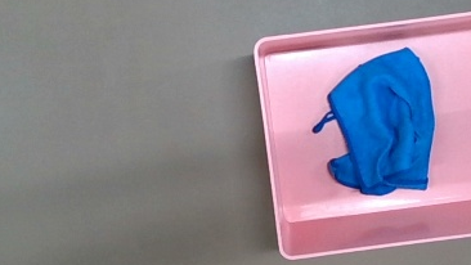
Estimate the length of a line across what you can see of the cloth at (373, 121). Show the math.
True size ≈ 16.0 cm
Edge pixels: (366, 63), (383, 194)
Size in the image = √((383 - 366)² + (194 - 63)²) = 132 px
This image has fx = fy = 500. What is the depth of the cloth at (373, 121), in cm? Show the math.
Distance = focal length · true size / size in the image = 500 · 16.0 / 132 = 60.6 cm
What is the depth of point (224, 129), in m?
0.621
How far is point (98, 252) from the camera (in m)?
0.647
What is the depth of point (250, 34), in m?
0.602
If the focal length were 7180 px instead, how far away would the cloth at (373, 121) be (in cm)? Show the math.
Distance = focal length · true size / size in the image = 7180 · 16.0 / 132 = 870.3 cm
